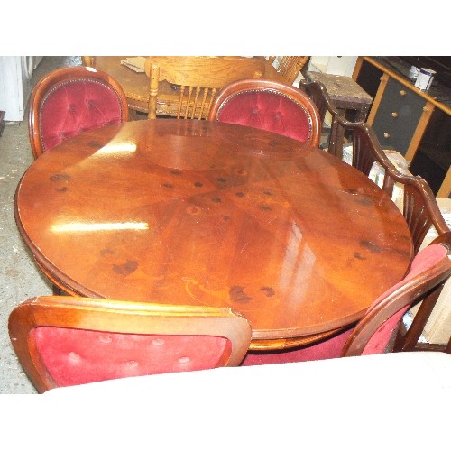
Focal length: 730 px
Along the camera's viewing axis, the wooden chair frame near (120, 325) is 141 centimeters out.
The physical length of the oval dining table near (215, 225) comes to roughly 110 centimeters.
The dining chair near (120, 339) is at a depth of 150 centimeters.
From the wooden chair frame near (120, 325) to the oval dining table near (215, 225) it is 67 centimeters.
